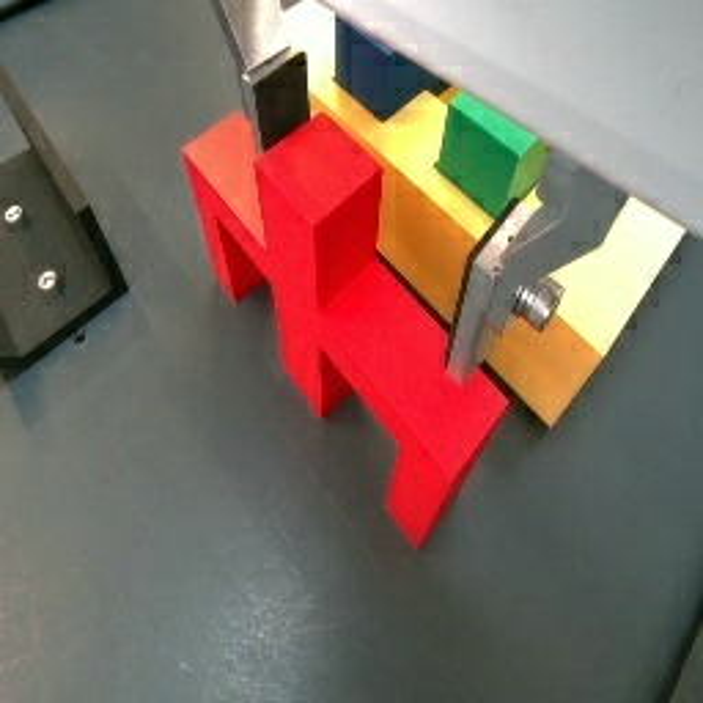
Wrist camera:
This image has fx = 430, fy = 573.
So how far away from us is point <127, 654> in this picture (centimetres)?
16.9 centimetres
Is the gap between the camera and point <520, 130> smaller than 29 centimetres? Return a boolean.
true
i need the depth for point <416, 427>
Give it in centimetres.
13.7 centimetres
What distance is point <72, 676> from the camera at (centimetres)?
16.6 centimetres
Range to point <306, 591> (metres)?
0.179 metres
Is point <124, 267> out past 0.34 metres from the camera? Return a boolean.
false
